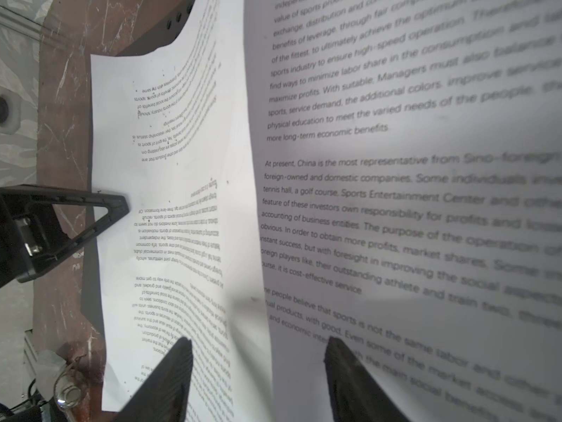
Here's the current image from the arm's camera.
Find the depth of the spot at pixel (347, 328).
1) 6.8 centimetres
2) 27.3 centimetres
3) 10.8 centimetres
4) 17.1 centimetres
-> 3
Along the viewing direction, how far away is the spot at pixel (63, 147)?
1) 38.1 centimetres
2) 21.8 centimetres
-> 1
The spot at pixel (48, 104): how much farther than the spot at pixel (270, 305)?
1) 31.9 centimetres
2) 19.1 centimetres
3) 11.4 centimetres
-> 1
What margin of depth does the spot at pixel (73, 45) have over the spot at pixel (127, 309)?
1) 15.0 centimetres
2) 23.6 centimetres
-> 1
Can you measure the spot at pixel (73, 45) to the spot at pixel (127, 309)?
1) 80.1 centimetres
2) 21.8 centimetres
3) 41.8 centimetres
-> 3
Is the spot at pixel (154, 182) more than 40 centimetres from where the picture was taken?
1) No
2) Yes
-> 1
